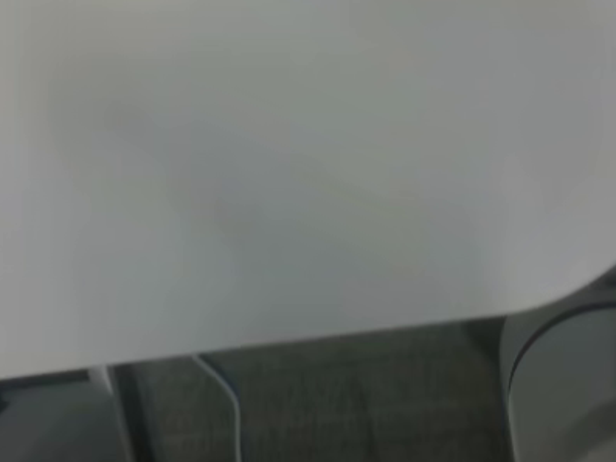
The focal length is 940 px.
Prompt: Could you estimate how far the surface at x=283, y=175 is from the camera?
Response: 0.223 meters.

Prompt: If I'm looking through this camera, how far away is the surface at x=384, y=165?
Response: 0.220 meters.

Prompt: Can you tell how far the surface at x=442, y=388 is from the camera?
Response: 1.027 meters.

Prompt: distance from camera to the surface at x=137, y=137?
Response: 0.224 meters.

